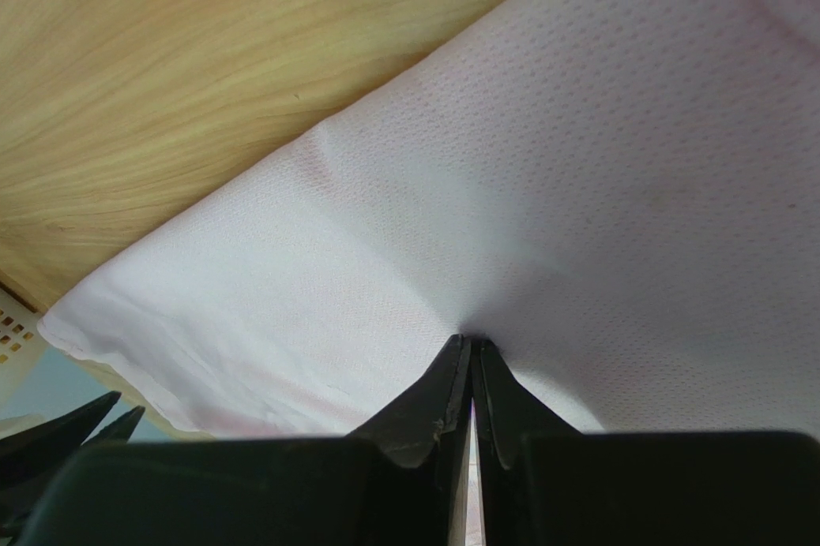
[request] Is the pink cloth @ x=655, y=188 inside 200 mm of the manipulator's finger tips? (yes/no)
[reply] yes
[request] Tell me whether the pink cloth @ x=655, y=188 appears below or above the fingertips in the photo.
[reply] above
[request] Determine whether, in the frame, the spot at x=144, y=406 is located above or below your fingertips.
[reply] below
